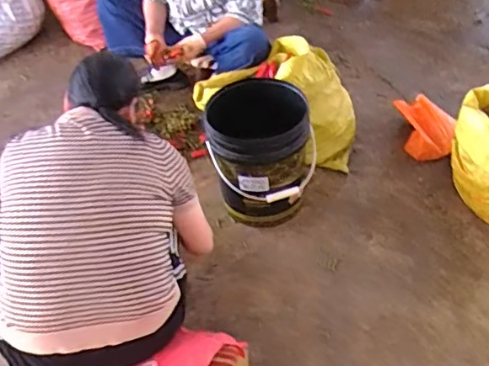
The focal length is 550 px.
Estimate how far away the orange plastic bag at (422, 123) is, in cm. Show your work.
Edges: (423, 94), (423, 161)
Real size ~ 23.5 cm
Size in pixels = 161 - 94 = 67 px
Distance = focal length * real size / size in pixels = 550 * 23.5 / 67 = 192.9 cm
